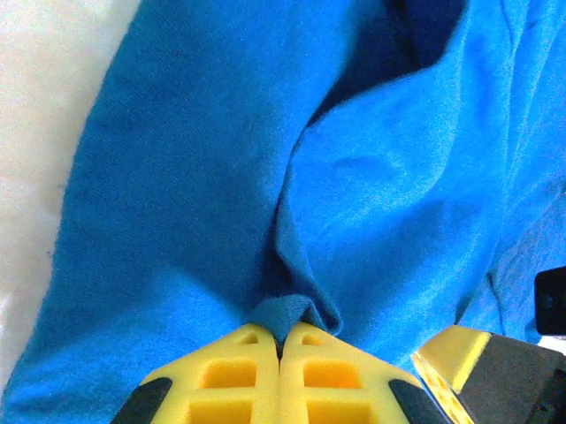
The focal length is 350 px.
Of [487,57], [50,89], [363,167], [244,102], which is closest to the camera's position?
[50,89]

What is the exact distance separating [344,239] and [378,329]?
4.8 centimetres

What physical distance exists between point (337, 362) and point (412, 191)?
0.094m

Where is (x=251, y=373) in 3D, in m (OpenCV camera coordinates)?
(-0.005, 0.033, 0.072)

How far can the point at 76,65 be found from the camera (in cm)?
7.3

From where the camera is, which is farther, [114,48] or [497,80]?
[497,80]

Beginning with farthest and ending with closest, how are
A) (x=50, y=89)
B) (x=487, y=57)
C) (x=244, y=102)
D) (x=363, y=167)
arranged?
1. (x=487, y=57)
2. (x=363, y=167)
3. (x=244, y=102)
4. (x=50, y=89)

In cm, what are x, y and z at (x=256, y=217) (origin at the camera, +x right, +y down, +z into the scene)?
(-0.6, 0.1, 10.7)

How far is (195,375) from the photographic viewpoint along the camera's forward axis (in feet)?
0.214

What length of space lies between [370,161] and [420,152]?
24 millimetres

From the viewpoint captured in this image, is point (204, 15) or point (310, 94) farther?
point (310, 94)

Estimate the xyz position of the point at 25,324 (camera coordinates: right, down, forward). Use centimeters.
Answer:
(-6.2, 2.7, 8.5)

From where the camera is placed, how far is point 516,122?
20.0 cm

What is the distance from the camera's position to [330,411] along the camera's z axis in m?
0.060

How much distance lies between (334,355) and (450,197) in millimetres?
132

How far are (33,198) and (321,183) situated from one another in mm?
82

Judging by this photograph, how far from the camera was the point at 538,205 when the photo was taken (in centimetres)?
26.8

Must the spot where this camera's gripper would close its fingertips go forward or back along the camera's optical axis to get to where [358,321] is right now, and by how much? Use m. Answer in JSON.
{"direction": "forward", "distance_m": 0.055}

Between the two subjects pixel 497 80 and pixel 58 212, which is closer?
pixel 58 212

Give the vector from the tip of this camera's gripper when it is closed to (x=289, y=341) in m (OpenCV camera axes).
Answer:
(0.002, -0.005, -0.014)

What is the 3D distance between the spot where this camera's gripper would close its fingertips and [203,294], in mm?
27

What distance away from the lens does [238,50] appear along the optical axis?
0.294 feet

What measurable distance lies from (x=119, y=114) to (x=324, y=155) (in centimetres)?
6.4

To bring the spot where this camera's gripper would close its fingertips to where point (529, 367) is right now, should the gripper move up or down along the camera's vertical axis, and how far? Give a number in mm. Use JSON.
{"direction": "down", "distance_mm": 40}

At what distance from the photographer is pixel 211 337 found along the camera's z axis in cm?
10.9

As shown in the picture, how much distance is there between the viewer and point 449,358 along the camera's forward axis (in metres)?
0.176

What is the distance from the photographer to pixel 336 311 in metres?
0.136
